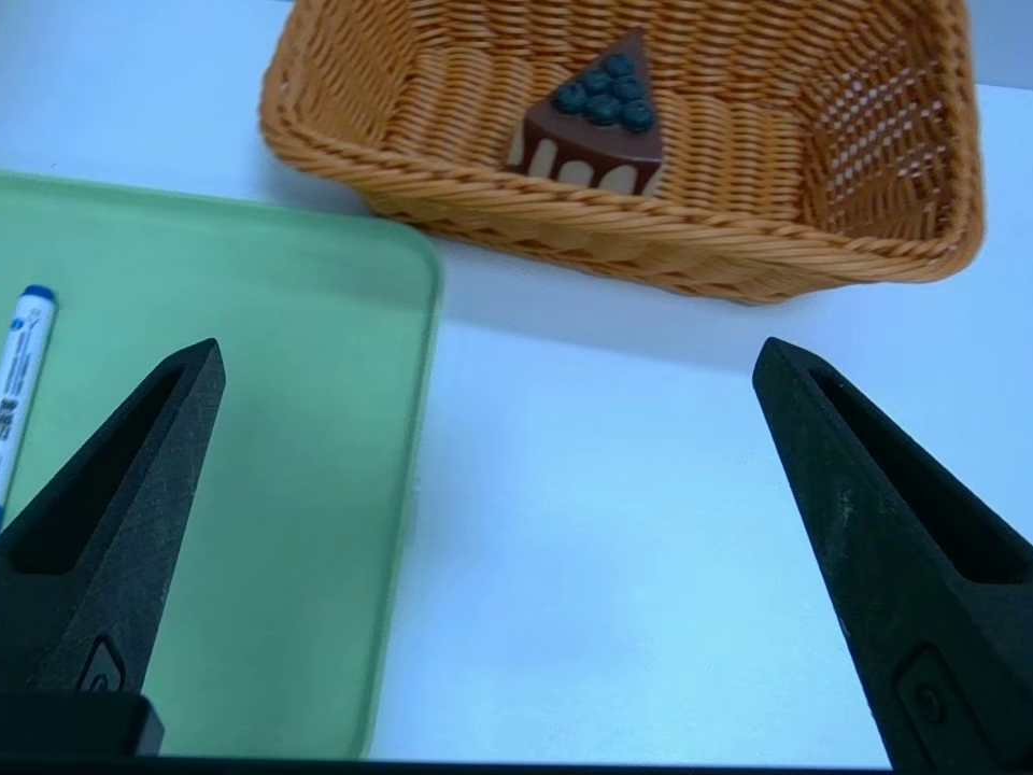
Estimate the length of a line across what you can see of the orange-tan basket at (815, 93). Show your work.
True size ≈ 28.4 cm
Opposite edges: (274, 151), (978, 151)
Size in pixels = 978 - 274 = 704 px
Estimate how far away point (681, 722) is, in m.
0.28
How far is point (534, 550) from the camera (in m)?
0.31
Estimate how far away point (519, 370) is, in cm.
34.1
